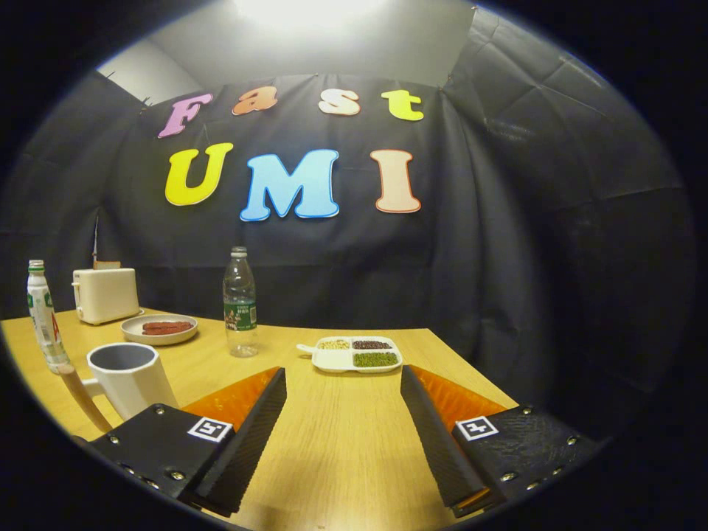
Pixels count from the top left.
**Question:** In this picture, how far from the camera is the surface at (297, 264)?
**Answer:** 0.773 m

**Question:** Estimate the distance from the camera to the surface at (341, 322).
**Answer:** 0.773 m

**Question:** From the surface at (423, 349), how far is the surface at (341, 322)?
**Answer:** 0.363 m

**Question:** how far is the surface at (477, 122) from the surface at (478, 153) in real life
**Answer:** 0.150 m

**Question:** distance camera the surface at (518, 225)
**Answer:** 0.591 m

